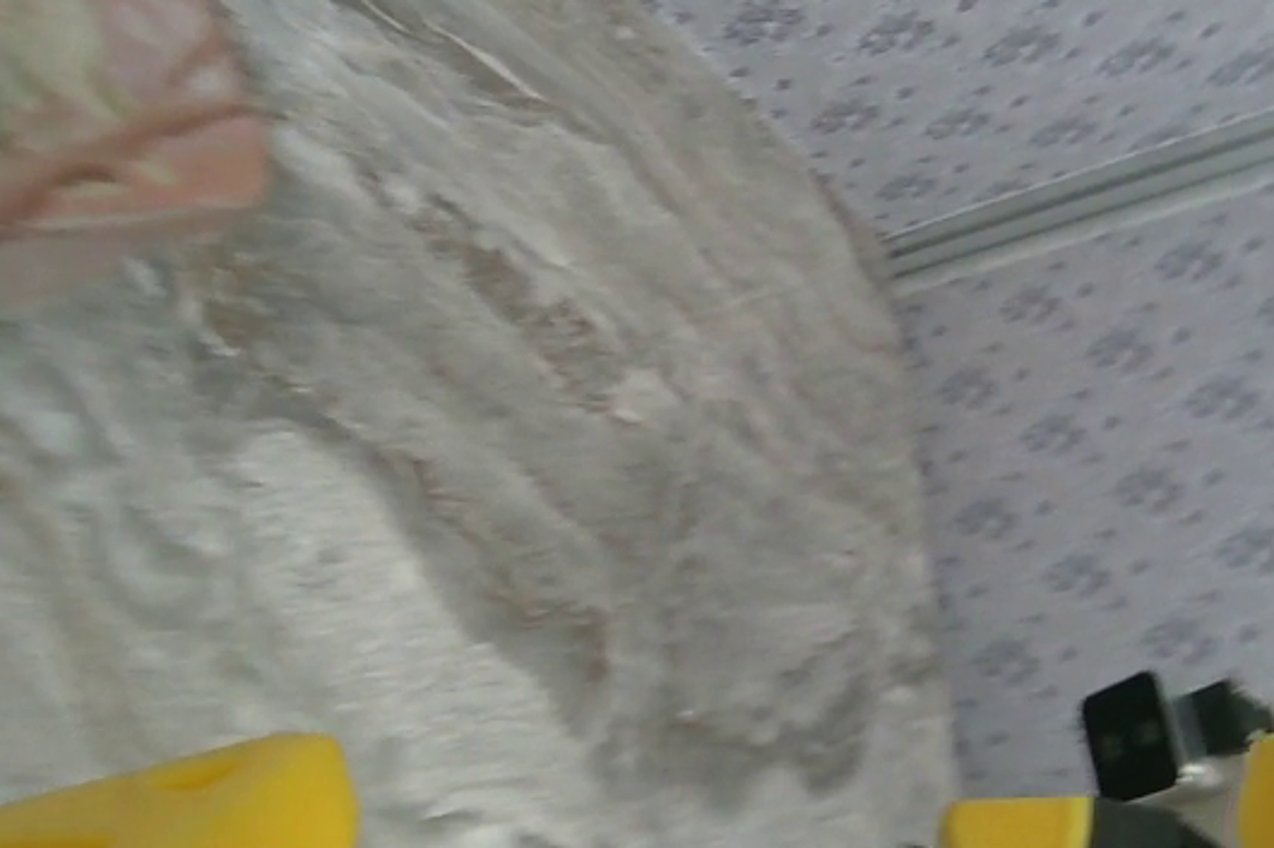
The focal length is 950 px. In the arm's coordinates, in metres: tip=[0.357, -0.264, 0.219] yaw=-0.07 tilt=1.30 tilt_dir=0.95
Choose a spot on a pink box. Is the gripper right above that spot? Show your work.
Pink box: at (109, 73)
Spot straight below the gripper: left of the image
Error right in the image ≈ -0.047 m (measured parallel to the ground, though from here the point appears right of the landing spot)
Error up in the image ≈ 0.121 m
Image right, in the arm's axes = (cos(yaw), sin(yaw)) = (cos(-0.07), sin(-0.07)) = (0.998, -0.070)
Image up, in the arm's axes = (-sin(yaw), cos(yaw)) = (0.070, 0.998)
Move = error right × image right + error up × image up = -0.047 × (0.998, -0.070) + 0.121 × (0.070, 0.998) = (-0.038, 0.124) m
Target = tip + move = (0.357, -0.264) + (-0.038, 0.124) = (0.319, -0.140) m
Distance to move = √((-0.038)² + 0.124²) = 0.130 m
Lined up (within 0.02 m)? 0.130 ≥ 0.02, so no
